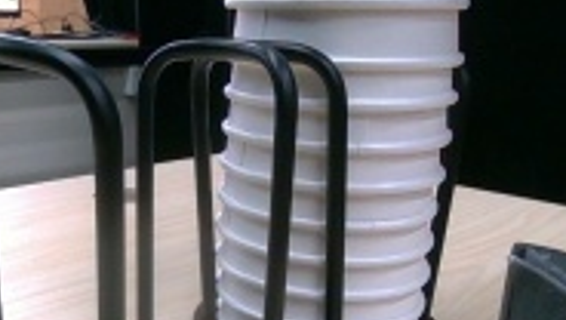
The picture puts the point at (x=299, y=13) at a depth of 23 cm.
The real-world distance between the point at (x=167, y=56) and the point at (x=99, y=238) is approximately 10 cm.
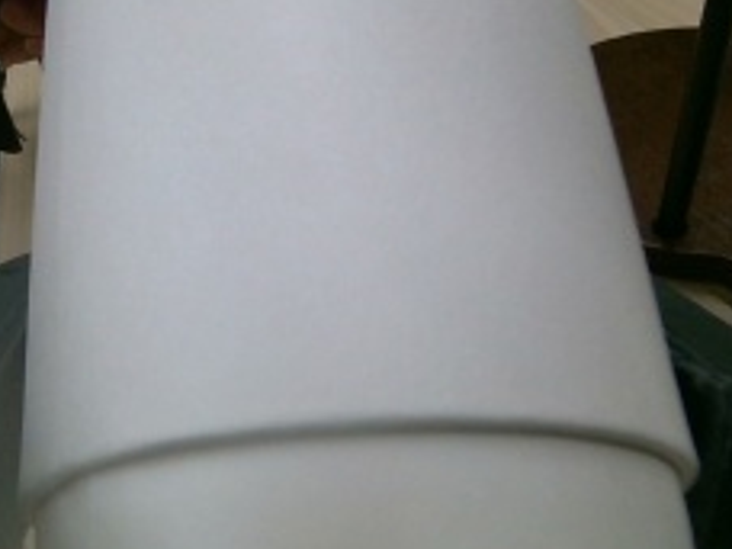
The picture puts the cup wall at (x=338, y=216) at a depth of 5 cm.
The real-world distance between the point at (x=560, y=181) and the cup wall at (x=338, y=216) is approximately 2 cm.
